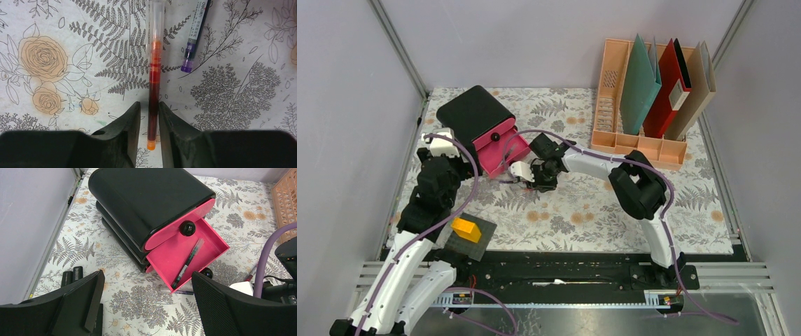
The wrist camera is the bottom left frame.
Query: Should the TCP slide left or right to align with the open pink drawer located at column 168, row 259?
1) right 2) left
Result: 1) right
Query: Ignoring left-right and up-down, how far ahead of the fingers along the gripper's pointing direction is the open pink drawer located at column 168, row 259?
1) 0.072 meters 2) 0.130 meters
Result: 2) 0.130 meters
